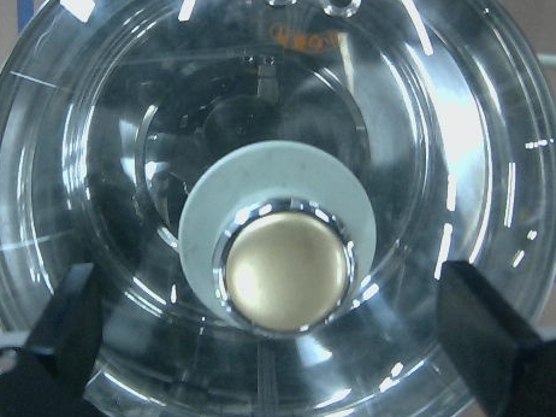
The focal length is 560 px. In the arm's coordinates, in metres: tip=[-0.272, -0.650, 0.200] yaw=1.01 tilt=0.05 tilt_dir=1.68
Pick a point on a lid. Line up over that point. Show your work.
Lid: pixel (391, 106)
Going straight down, the gripper lands at: (265, 268)
Offset right in the image ≈ 0.075 m
Offset up in the image ≈ 0.033 m
Image right, in the arm's axes = (cos(yaw), sin(yaw)) = (cos(1.01), sin(1.01)) = (0.532, 0.847)
Image up, in the arm's axes = (-sin(yaw), cos(yaw)) = (-0.847, 0.532)
Move = offset right * image right + offset up * image up = 0.075 * (0.532, 0.847) + 0.033 * (-0.847, 0.532) = (0.012, 0.081) m
Target = tip + move = (-0.272, -0.650) + (0.012, 0.081) = (-0.260, -0.569) m
Distance to move = sqrt(0.012^2 + 0.081^2) = 0.082 m
Already lined up (within 0.02 m)? 0.082 >= 0.02, so no
